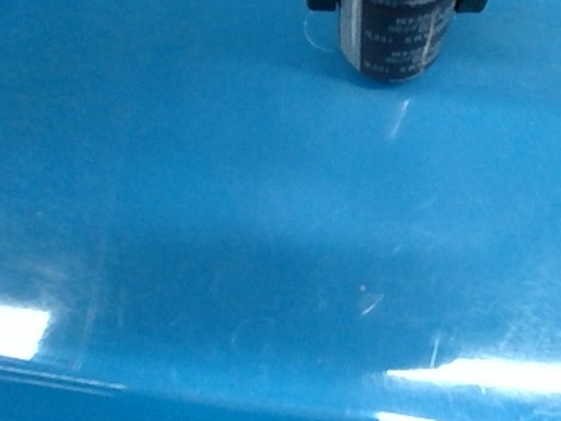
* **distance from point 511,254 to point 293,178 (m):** 0.063
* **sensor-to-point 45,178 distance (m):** 0.176
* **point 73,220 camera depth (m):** 0.172
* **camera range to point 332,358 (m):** 0.159
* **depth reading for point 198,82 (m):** 0.179
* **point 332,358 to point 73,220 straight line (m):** 0.078
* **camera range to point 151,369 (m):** 0.162
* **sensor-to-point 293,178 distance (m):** 0.170
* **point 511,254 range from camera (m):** 0.160
